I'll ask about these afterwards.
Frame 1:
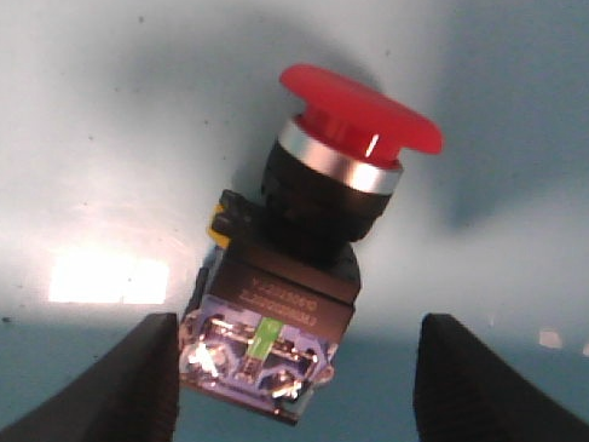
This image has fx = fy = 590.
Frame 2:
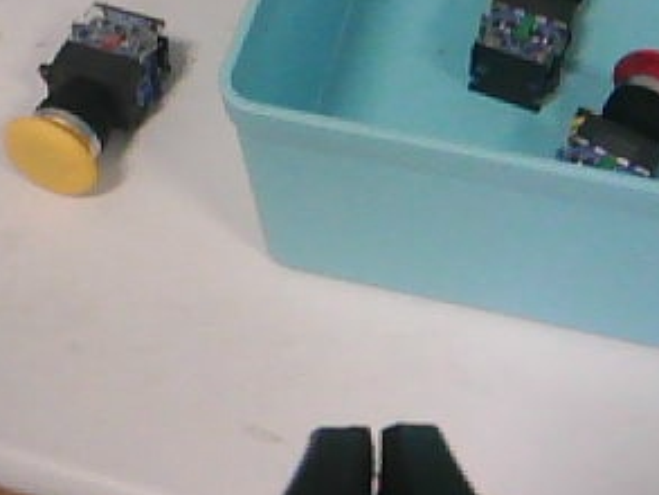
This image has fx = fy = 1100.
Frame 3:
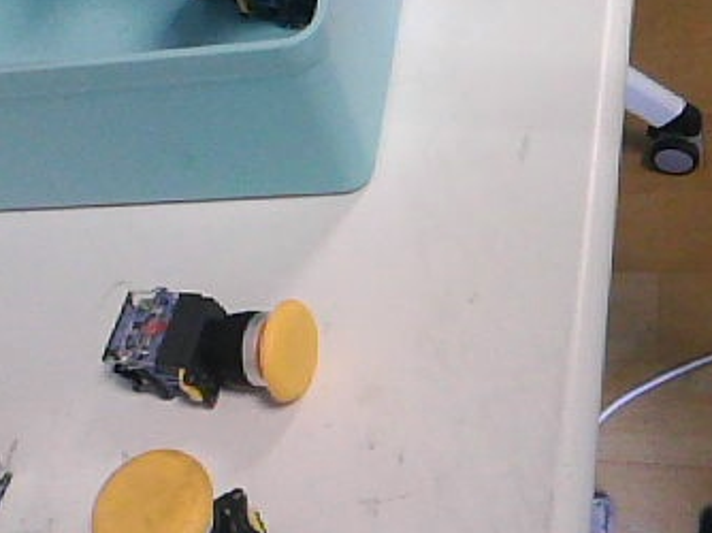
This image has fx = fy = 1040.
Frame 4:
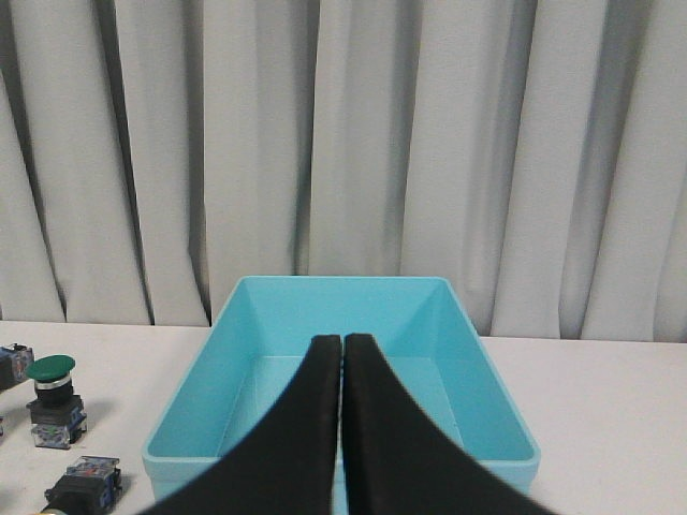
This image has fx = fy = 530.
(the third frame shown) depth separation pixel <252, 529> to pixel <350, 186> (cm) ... 10.4
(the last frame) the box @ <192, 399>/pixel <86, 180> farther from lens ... pixel <86, 180>
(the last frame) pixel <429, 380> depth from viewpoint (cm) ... 57.7
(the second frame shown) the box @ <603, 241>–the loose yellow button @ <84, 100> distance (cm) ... 20.7
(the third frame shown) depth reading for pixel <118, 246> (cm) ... 47.0
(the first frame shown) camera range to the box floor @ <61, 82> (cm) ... 15.4
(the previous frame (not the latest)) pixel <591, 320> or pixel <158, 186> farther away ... pixel <158, 186>
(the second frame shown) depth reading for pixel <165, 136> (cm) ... 45.9
